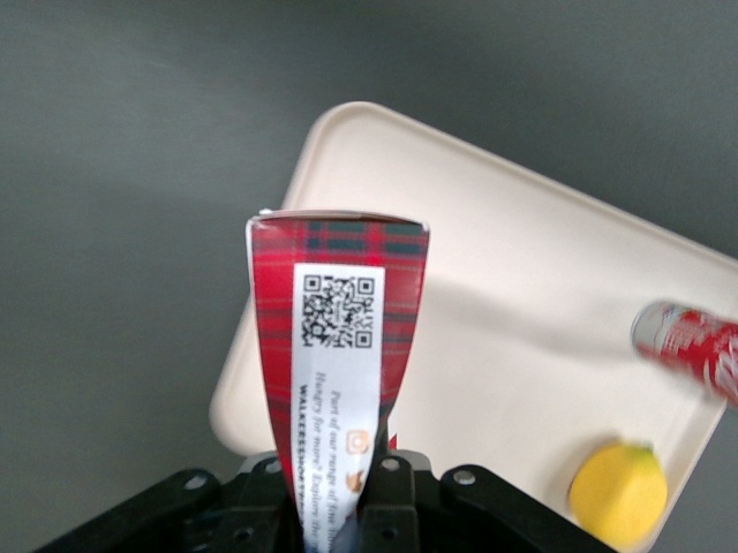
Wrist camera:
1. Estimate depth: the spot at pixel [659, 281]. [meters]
Somewhere near 0.352m.
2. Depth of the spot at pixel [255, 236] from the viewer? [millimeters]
87mm.
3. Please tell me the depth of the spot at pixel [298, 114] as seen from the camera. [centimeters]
31.0cm or so.
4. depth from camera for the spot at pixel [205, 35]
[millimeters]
Roughly 296mm from the viewpoint.
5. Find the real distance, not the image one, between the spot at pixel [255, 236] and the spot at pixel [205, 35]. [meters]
Roughly 0.275m in a straight line.
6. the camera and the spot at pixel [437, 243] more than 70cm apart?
No
